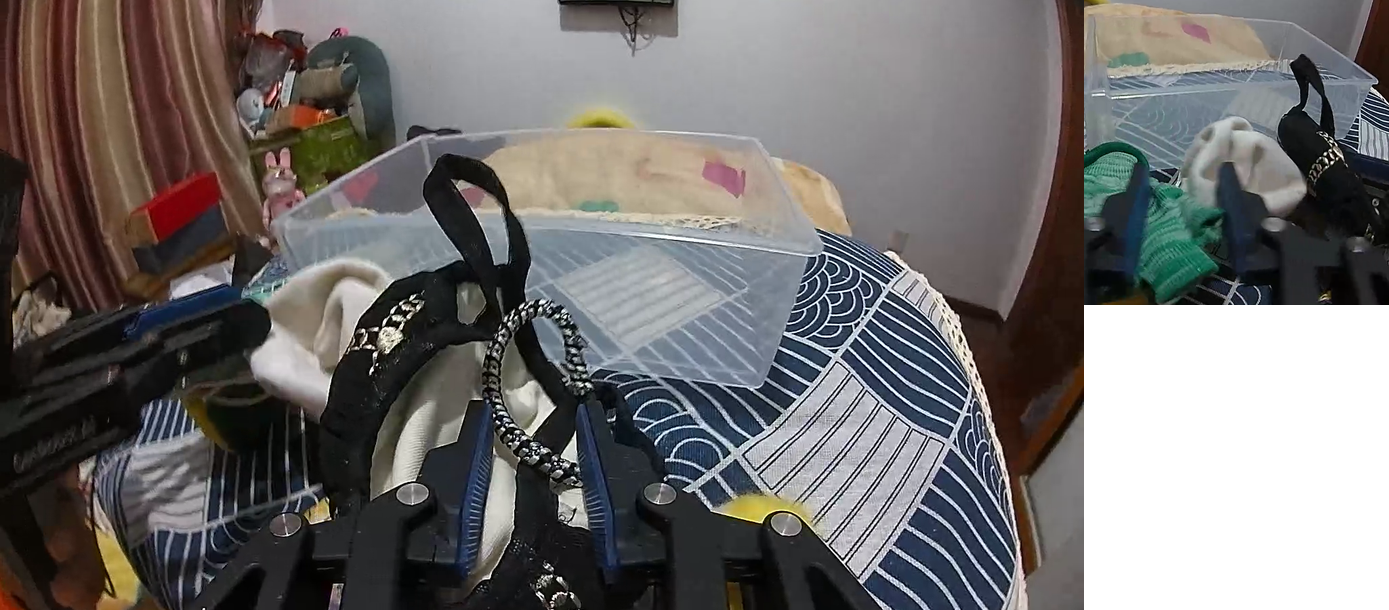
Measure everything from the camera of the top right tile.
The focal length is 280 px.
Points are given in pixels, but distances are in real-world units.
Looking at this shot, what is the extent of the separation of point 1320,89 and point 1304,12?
1.962 metres

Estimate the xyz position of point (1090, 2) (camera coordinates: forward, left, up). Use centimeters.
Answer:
(115.6, 74.2, 75.9)

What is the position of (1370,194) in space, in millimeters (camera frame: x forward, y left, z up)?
(149, -78, -27)

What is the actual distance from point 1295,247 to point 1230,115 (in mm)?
126

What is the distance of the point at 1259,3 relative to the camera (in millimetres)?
1621

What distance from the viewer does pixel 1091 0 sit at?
115.2 cm

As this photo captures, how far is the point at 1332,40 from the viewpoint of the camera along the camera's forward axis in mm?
2115

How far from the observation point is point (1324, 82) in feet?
0.682

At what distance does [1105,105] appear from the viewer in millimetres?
141

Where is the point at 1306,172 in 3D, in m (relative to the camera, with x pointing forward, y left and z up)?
(0.156, -0.039, -0.012)

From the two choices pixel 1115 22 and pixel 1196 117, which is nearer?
pixel 1196 117

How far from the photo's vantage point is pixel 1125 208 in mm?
84

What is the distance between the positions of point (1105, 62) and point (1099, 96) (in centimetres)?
16.5

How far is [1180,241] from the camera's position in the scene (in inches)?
4.04

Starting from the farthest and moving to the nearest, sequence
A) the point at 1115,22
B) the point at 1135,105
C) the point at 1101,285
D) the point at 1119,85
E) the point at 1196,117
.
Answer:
the point at 1119,85, the point at 1115,22, the point at 1196,117, the point at 1135,105, the point at 1101,285

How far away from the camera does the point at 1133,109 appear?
0.151 m

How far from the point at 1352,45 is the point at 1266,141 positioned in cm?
249.2

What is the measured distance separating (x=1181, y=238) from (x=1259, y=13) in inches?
71.91

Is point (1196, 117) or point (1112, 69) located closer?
point (1196, 117)

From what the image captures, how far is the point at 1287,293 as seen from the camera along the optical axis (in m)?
0.059

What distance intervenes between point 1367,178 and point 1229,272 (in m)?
0.103

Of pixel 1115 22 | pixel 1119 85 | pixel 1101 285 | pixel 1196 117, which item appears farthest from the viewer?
pixel 1119 85
